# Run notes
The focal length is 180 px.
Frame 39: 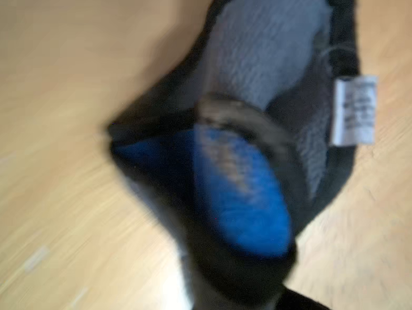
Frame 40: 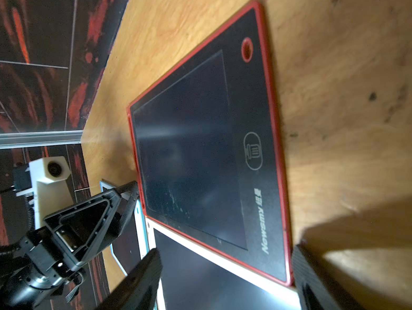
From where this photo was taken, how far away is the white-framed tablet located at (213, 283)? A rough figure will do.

Approximately 15 centimetres

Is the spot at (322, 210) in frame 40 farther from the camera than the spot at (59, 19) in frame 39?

No

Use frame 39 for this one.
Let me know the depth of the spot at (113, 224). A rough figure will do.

Approximately 14 centimetres

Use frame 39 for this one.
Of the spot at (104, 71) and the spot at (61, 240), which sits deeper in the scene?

The spot at (61, 240)

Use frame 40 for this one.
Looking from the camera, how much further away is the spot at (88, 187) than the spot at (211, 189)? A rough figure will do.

Approximately 63 centimetres

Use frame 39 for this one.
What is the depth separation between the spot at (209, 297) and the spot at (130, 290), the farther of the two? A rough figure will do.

Approximately 9 centimetres

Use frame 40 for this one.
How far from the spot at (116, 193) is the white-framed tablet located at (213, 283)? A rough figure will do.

Approximately 15 centimetres

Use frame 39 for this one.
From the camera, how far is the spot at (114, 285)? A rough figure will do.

Approximately 15 centimetres

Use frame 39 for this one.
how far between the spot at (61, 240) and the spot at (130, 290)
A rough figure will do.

Approximately 7 centimetres

